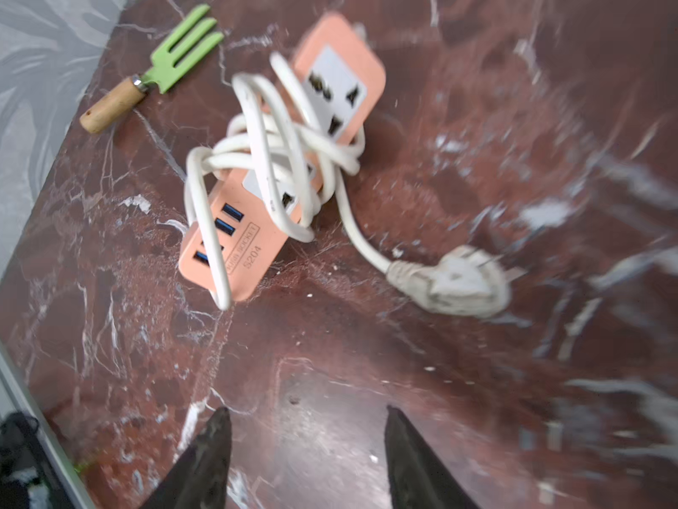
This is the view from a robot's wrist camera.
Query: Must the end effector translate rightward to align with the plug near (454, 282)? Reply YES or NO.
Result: YES.
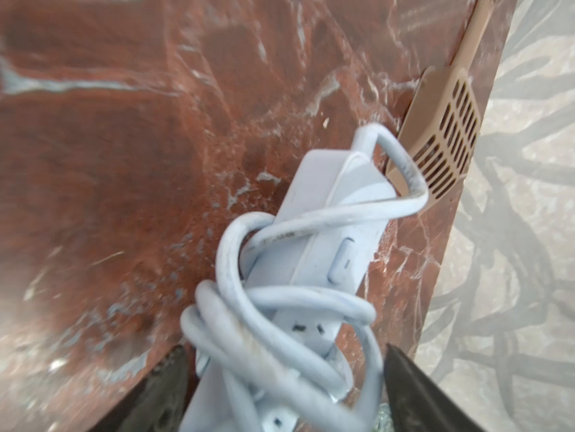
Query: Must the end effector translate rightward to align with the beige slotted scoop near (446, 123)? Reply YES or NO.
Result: YES.
